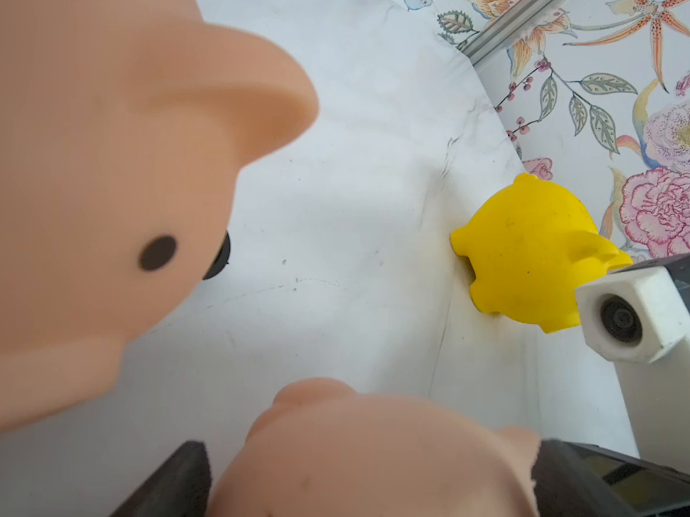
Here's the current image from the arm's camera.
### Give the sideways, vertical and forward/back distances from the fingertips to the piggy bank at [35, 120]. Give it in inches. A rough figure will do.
Left by 2 inches, up by 3 inches and back by 0 inches

